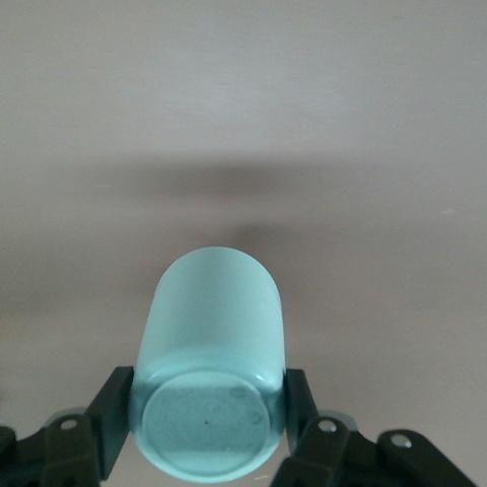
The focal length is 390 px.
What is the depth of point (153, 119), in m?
0.321
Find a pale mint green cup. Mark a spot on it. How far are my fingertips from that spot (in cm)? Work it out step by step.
Where the fingertips would meet: at (212, 388), depth ≈ 16.4 cm
Pale mint green cup: at (207, 405), depth ≈ 13.2 cm
Ahead = object depth - fingertip depth = 13.2 - 16.4 = -3.2 cm
Right of the fingertips ≈ 0.1 cm
Down from the fingertips ≈ -0.6 cm
Total distance = √(ahead² + right² + down²) = √((-3.2)² + 0.1² + (-0.6)²) = 3.3 cm
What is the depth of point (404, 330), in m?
0.377
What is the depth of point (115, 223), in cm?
34.4
